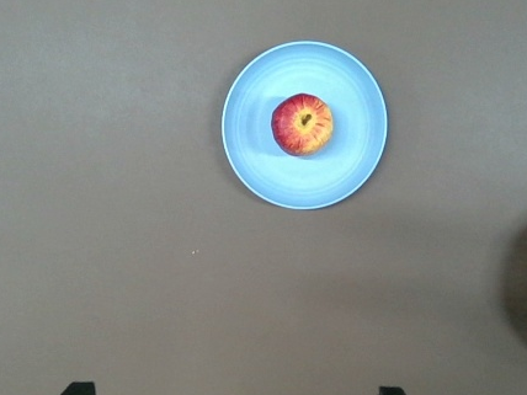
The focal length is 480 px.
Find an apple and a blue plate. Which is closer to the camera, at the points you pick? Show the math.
Apple: pixel (301, 123), depth ≈ 52.7 cm
Blue plate: pixel (356, 169), depth ≈ 59.3 cm
Comparison: 52.7 < 59.3
Answer: apple
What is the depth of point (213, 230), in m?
0.627
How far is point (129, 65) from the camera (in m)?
0.589
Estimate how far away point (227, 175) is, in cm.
61.3
